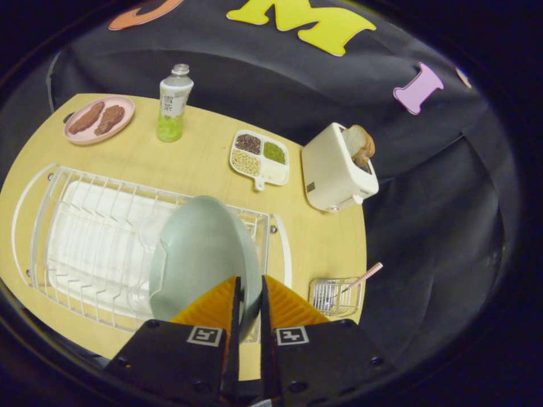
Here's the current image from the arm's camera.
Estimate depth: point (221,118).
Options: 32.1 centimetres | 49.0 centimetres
49.0 centimetres
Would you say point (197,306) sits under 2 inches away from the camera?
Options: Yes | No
No
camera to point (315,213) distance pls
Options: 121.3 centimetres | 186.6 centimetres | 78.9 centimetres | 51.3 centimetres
51.3 centimetres
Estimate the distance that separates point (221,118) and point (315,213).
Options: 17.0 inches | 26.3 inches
17.0 inches
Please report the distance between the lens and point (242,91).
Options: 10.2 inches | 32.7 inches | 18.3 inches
18.3 inches
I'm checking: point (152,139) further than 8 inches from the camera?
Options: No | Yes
Yes
